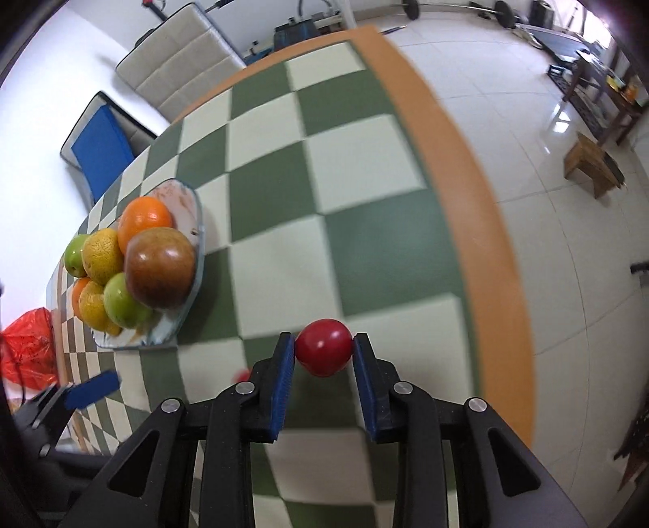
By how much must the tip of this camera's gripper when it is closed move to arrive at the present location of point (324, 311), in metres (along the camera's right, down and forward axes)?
(0.000, -0.013, 0.035)

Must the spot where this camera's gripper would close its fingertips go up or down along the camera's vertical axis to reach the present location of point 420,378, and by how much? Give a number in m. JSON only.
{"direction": "down", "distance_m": 0.028}

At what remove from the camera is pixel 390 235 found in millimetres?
158

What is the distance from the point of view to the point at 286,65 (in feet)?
0.714

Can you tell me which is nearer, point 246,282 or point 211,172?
point 246,282

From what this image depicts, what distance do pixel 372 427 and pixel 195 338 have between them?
0.182 meters

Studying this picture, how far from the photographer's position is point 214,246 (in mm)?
201

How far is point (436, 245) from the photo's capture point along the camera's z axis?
0.147 m

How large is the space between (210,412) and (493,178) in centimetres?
79.7

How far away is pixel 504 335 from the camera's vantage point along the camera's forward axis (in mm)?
124

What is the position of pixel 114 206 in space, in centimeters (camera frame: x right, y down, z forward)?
(-34.3, -11.5, 29.3)

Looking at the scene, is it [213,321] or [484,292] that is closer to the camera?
[484,292]

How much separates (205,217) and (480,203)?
0.745 feet

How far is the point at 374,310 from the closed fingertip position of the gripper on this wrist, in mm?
43

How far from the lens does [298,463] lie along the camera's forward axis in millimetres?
153

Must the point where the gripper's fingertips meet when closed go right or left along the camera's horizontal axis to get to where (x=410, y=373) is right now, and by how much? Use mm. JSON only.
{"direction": "right", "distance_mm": 54}

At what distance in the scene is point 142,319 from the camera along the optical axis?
17.7 cm

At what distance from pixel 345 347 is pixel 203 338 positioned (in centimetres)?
13.7

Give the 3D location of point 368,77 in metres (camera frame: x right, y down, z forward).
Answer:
(0.044, -0.189, 0.181)

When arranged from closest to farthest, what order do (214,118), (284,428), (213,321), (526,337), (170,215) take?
(526,337), (284,428), (213,321), (170,215), (214,118)

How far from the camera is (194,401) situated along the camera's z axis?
0.619ft

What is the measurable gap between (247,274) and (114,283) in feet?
0.407

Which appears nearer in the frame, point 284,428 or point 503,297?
point 503,297

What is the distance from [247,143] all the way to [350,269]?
161mm

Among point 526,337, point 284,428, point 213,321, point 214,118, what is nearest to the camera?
point 526,337

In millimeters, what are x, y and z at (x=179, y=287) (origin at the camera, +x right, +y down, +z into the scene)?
(-100, 8, 154)

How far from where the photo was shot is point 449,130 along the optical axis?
0.151 meters
